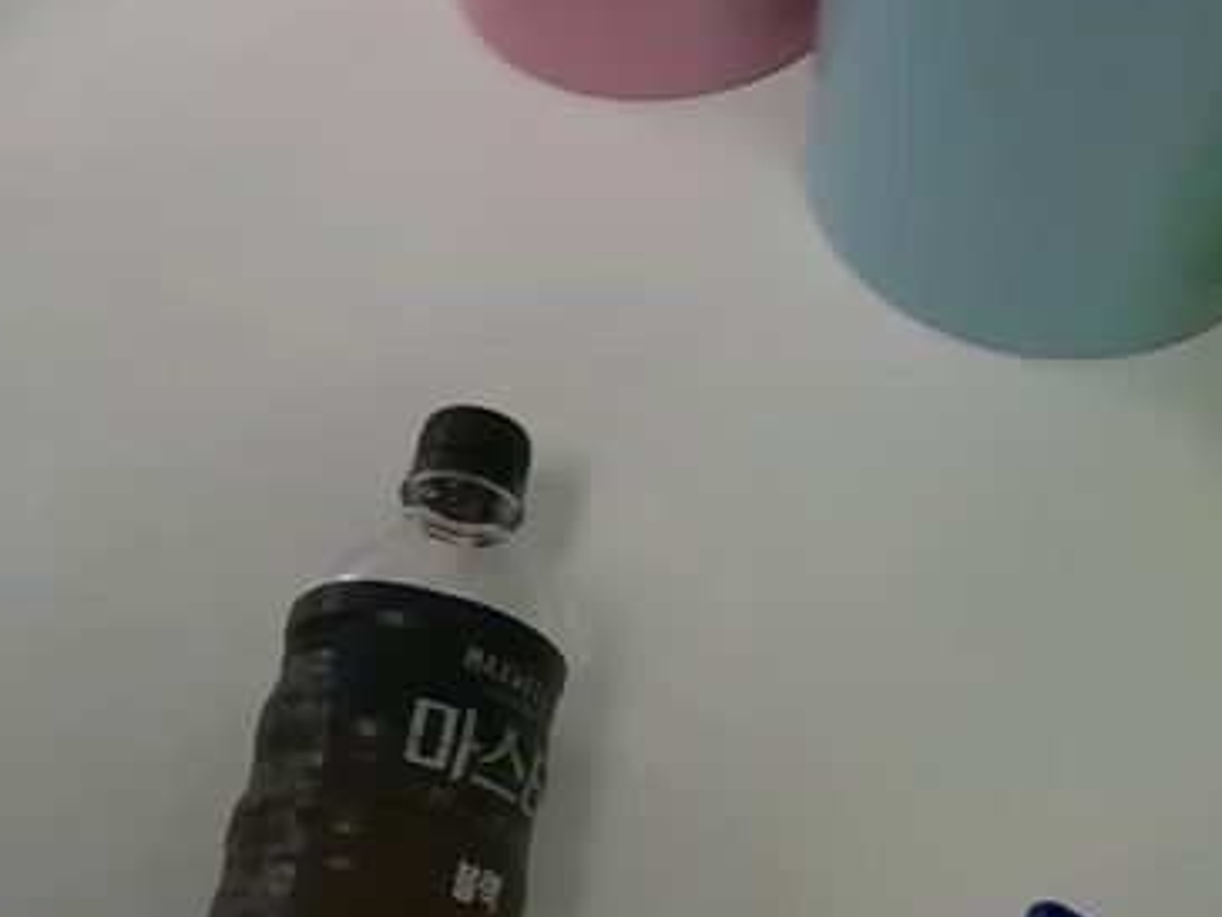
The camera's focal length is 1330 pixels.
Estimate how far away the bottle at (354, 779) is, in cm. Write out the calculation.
Actual span ≈ 6.4 cm
Edge pixels: (254, 759), (537, 816)
Apparent span = √((537 − 254)² + (816 − 759)²) = 289 px
Distance from the camera = focal length × actual span / apparent span = 1330 × 6.4 / 289 = 29.5 cm
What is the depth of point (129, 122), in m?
0.473
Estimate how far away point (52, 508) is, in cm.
39.8
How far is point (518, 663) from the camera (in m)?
0.297
